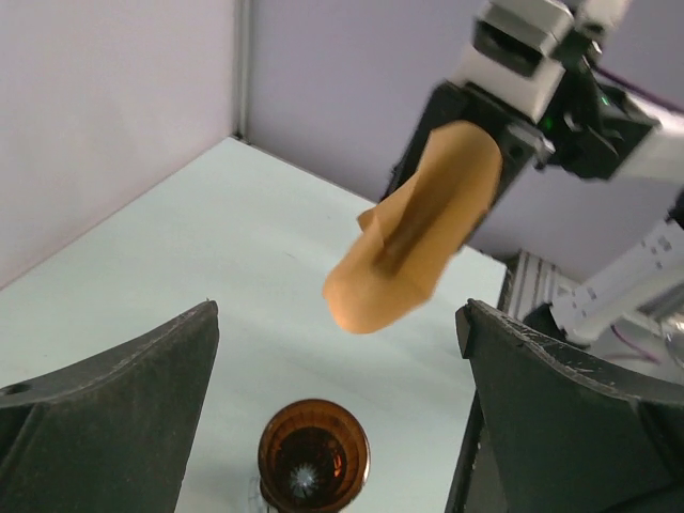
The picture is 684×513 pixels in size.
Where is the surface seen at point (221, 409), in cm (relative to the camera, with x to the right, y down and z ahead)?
(-16.9, 20.4, 56.6)

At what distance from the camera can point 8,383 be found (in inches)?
20.90

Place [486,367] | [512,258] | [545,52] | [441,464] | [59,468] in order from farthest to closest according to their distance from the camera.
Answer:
[512,258] → [441,464] → [545,52] → [486,367] → [59,468]

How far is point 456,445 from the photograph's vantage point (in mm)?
604

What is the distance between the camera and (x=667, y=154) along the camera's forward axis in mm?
348

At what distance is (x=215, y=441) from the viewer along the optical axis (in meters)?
0.537

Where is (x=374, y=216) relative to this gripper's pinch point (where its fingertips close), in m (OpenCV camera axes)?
(0.016, -0.039, 0.060)

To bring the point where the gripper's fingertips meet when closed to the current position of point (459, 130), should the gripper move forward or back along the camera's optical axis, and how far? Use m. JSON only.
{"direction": "forward", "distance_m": 0.086}

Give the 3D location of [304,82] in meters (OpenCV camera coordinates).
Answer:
(-0.091, -0.384, 0.904)

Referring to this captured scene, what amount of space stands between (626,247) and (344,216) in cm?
57.1

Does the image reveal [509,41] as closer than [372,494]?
Yes

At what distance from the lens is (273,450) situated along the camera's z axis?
40.6 cm

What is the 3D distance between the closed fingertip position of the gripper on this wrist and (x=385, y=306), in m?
0.061

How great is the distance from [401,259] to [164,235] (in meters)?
0.649

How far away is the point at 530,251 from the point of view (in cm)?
92.1

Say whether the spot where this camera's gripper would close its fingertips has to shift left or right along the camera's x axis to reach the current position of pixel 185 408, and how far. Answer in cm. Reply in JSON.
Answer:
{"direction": "left", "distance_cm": 4.3}

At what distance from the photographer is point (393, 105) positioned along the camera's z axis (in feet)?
2.791

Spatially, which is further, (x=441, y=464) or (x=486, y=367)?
(x=441, y=464)

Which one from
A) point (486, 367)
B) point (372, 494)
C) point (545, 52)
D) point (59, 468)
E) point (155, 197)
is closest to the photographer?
point (59, 468)

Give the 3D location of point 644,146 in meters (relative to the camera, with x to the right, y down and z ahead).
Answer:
(0.243, -0.092, 0.336)

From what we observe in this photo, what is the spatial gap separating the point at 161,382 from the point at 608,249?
3.092 ft

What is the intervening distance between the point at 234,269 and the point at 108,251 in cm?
21.1

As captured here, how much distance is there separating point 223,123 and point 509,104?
2.796ft

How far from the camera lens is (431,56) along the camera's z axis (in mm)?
764

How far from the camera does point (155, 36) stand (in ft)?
2.245

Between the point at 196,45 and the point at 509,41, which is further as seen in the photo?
the point at 196,45

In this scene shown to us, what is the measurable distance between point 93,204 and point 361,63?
0.563m
